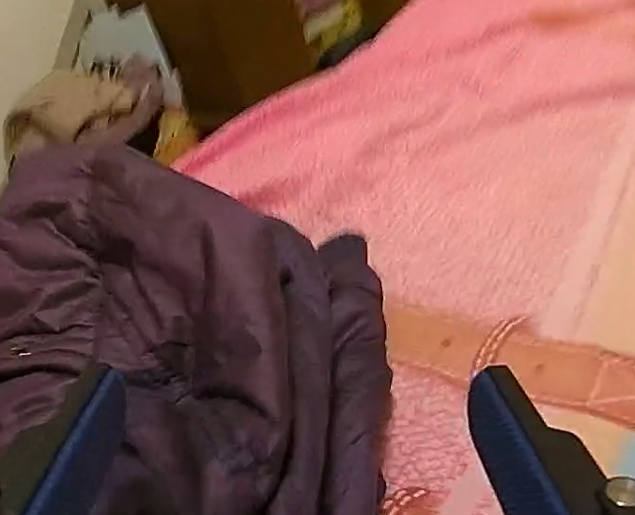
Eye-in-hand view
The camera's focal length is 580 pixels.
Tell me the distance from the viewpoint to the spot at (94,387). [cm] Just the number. 10.2
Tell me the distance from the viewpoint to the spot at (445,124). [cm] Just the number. 45.6
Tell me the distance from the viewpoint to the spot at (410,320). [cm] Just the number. 32.1
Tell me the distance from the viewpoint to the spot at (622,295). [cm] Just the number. 28.9
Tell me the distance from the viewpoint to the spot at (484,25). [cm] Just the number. 59.6
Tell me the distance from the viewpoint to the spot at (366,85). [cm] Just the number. 54.4
